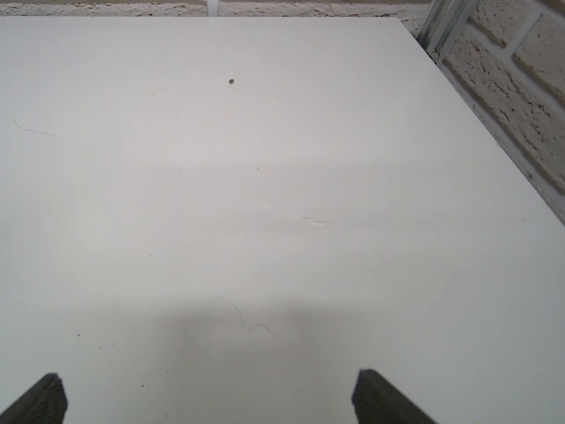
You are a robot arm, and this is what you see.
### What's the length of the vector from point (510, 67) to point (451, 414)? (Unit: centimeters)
Taking depth into account, point (510, 67) and point (451, 414) are 31.6 cm apart.

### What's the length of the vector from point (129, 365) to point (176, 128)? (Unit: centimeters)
Taking depth into account, point (129, 365) and point (176, 128) are 17.3 cm apart.

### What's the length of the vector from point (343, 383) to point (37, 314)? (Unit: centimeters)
Taking depth into account, point (343, 383) and point (37, 314) are 16.3 cm apart.

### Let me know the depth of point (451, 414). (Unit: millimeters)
From where the picture was taken, point (451, 414) is about 161 mm away.

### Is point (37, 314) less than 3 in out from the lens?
no

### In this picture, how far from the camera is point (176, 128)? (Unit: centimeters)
The distance from the camera to point (176, 128) is 24.2 cm.

